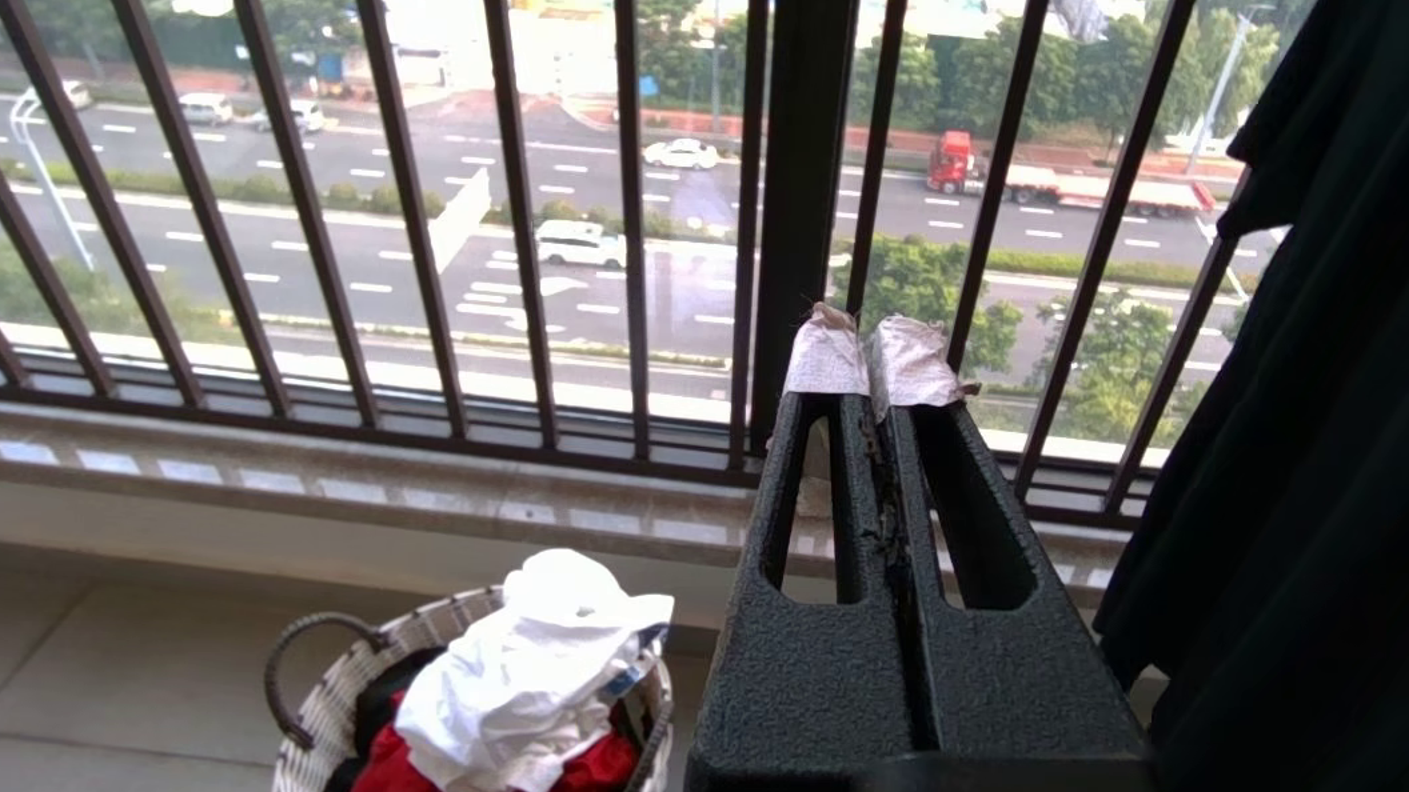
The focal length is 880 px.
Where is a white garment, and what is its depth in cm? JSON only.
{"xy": [513, 695], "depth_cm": 78.7}
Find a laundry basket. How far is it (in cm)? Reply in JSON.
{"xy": [316, 748], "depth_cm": 88.9}
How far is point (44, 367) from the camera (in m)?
1.260
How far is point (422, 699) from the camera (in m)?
0.815
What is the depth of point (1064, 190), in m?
0.886
